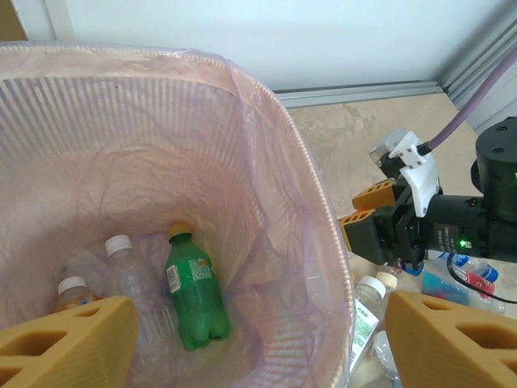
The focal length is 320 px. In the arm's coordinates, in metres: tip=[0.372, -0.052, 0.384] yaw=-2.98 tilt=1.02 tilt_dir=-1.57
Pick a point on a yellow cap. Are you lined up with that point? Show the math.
Yellow cap: pixel (180, 229)
Where the gripper would land, going straight down: (185, 361)
Error right in the picture ≈ -0.028 m
Error up in the picture ≈ 0.159 m
Picture right, in the arm's axes = (cos(yaw), sin(yaw)) = (cos(-2.98), sin(-2.98)) = (-0.987, -0.161)
Picture up, in the arm's axes = (-sin(yaw), cos(yaw)) = (0.161, -0.987)
Move = error right · picture right + error up · picture up = -0.028 · (-0.987, -0.161) + 0.159 · (0.161, -0.987) = (0.053, -0.152) m
Target = tip + move = (0.372, -0.052) + (0.053, -0.152) = (0.425, -0.204) m
Distance to move = √(0.053² + (-0.152)²) = 0.161 m
Lined up (within 0.02 m)? 0.161 ≥ 0.02, so no
